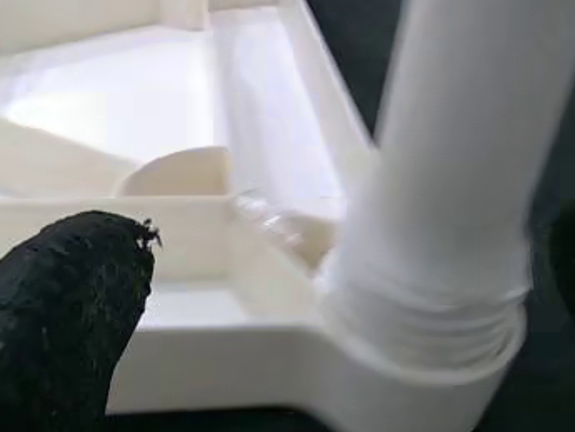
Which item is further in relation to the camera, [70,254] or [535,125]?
[535,125]

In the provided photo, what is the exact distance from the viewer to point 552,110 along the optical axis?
123 mm

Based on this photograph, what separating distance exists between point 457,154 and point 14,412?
0.291 ft

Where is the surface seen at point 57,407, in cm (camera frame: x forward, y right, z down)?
(7.1, -2.4, 2.0)

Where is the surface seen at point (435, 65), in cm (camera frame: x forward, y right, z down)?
(12.0, 2.7, -2.7)

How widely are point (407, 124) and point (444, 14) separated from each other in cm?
2.3

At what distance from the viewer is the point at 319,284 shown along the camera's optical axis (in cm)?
15.7

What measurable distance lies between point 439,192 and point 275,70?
0.203 metres

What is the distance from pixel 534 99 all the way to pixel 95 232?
3.12 inches

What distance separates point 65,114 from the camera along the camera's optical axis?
26.3 centimetres

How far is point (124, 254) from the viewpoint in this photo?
0.307 ft

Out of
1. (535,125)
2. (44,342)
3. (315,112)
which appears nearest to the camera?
(44,342)

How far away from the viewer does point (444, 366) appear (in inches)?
5.68

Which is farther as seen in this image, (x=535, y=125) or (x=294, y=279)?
(x=294, y=279)

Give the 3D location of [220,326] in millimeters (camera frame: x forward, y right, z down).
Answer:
(146, -14, 23)

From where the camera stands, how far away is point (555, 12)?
0.111m

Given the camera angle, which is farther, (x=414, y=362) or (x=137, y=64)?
(x=137, y=64)

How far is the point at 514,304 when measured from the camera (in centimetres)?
14.4

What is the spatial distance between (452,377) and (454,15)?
0.248 ft

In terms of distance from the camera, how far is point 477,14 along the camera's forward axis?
11.2cm

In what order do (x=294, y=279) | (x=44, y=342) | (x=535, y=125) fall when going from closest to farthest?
(x=44, y=342) → (x=535, y=125) → (x=294, y=279)

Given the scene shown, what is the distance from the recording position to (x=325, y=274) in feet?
0.506
